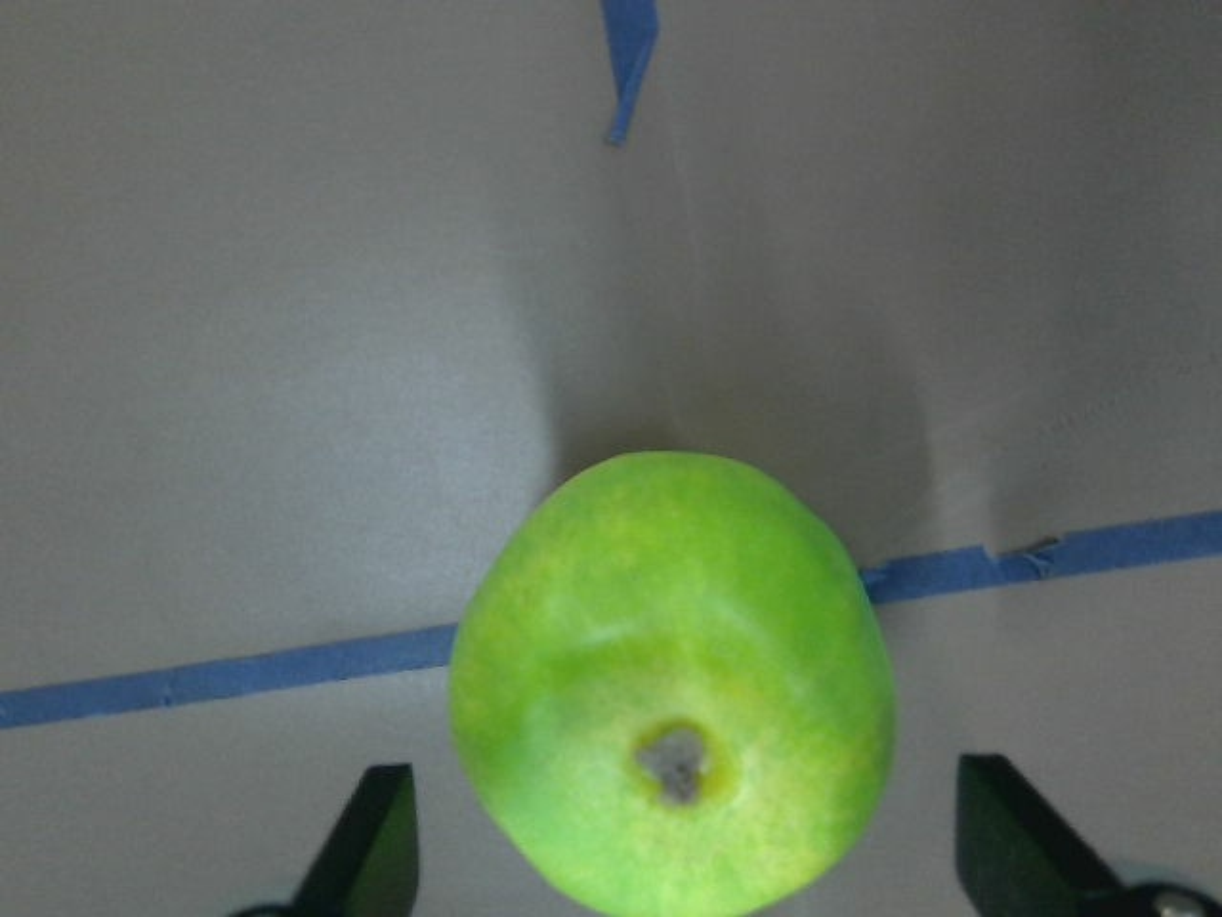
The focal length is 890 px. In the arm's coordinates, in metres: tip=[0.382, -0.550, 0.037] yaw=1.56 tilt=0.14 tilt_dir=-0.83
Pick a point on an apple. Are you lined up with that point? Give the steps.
Apple: at (673, 696)
Going straight down, the gripper lands at: (680, 778)
Error right in the picture ≈ 0.001 m
Error up in the picture ≈ 0.029 m
Picture right, in the arm's axes = (cos(yaw), sin(yaw)) = (cos(1.56), sin(1.56)) = (0.011, 1.000)
Picture up, in the arm's axes = (-sin(yaw), cos(yaw)) = (-1.000, 0.011)
Move = error right × picture right + error up × picture up = 0.001 × (0.011, 1.000) + 0.029 × (-1.000, 0.011) = (-0.029, 0.001) m
Goal = tip + move = (0.382, -0.550) + (-0.029, 0.001) = (0.353, -0.549) m
Length of the move = √((-0.029)² + 0.001²) = 0.029 m
Lined up (within 0.02 m)? 0.029 ≥ 0.02, so no
